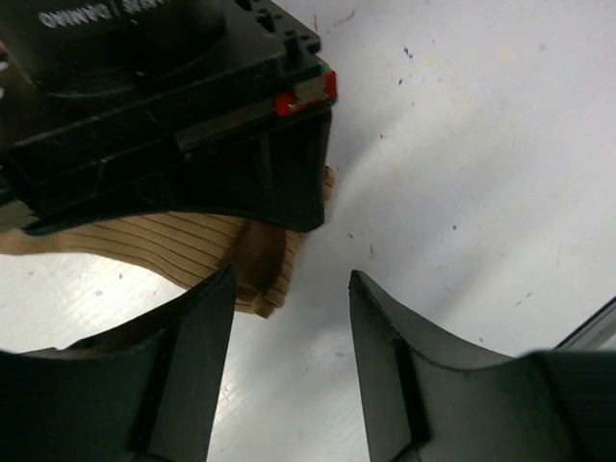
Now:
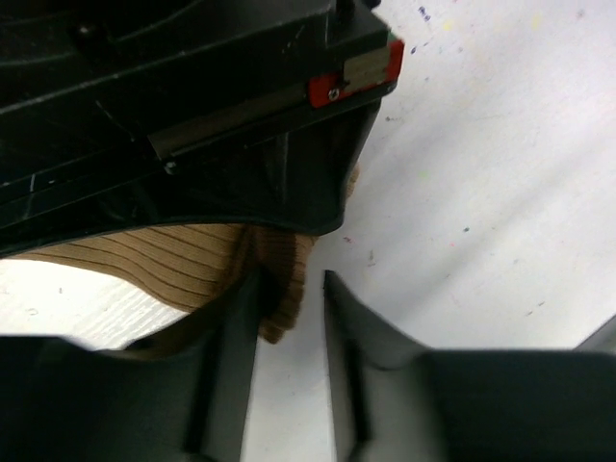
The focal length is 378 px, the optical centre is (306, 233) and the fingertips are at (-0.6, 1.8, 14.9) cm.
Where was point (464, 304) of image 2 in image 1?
[457, 293]
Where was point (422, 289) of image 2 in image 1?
[417, 278]
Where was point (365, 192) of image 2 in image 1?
[362, 195]
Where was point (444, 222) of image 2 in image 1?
[434, 221]
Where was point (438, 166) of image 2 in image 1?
[425, 173]
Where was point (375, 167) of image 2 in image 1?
[372, 175]
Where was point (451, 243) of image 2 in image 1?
[441, 240]
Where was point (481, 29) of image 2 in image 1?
[457, 62]
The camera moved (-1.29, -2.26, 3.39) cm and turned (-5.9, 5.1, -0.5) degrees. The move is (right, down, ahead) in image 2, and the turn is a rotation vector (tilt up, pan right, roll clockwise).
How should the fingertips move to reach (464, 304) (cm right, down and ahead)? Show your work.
Same point in image 1: (457, 293)
Lens distortion: small
Corrected for the turn = (457, 293) rotated by (5.9, -5.1, 0.5) degrees = (417, 253)
Parallax in y = 253 - 304 = -51 px
Pixels from centre = 253 - 233 = 20 px
Depth = (focal length × move down - pixels from centre × move ahead) / parallax = (378 × (-2.26) - 20 × 3.39) / (-51) = (-854.28 - 67.8) / (-51) = -922.08 / (-51) = 18.1 cm
Right of the camera = (x - centre x) × depth / focal length = (464 - 306) × 18.1 / 378 = 7.6 cm
Down from the camera = (y - centre y) × depth / focal length = (304 - 233) × 18.1 / 378 = 3.4 cm
From the fingertips = (right, down, depth) - fingertips = (7.6, 3.4, 18.1) - (-0.6, 1.8, 14.9) = (8.2, 1.6, 3.2) cm
Between the fingers? no
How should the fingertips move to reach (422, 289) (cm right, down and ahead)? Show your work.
Same point in image 1: (417, 278)
Lens distortion: small
Corrected for the turn = (417, 278) rotated by (5.9, -5.1, 0.5) degrees = (380, 239)
Parallax in y = 239 - 289 = -50 px
Pixels from centre = 239 - 233 = 6 px
Depth = (focal length × move down - pixels from centre × move ahead) / parallax = (378 × (-2.26) - 6 × 3.39) / (-50) = (-854.28 - 20.34) / (-50) = -874.62 / (-50) = 17.5 cm
Right of the camera = (x - centre x) × depth / focal length = (422 - 306) × 17.5 / 378 = 5.4 cm
Down from the camera = (y - centre y) × depth / focal length = (289 - 233) × 17.5 / 378 = 2.6 cm
From the fingertips = (right, down, depth) - fingertips = (5.4, 2.6, 17.5) - (-0.6, 1.8, 14.9) = (6.0, 0.8, 2.6) cm
Between the fingers? no
